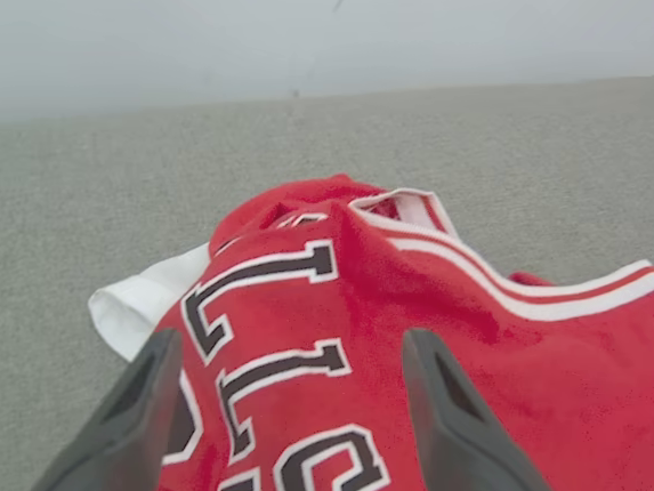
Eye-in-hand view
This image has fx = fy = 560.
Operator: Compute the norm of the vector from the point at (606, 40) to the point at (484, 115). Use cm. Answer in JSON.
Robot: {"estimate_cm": 34.7}
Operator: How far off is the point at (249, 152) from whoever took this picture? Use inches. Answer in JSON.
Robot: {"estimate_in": 13.0}
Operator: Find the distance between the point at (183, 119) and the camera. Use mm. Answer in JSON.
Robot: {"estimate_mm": 355}
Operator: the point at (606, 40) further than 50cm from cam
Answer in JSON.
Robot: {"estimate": true}
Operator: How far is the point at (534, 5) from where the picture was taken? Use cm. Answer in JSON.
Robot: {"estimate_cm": 59.0}
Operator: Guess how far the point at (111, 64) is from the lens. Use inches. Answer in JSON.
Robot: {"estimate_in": 18.3}
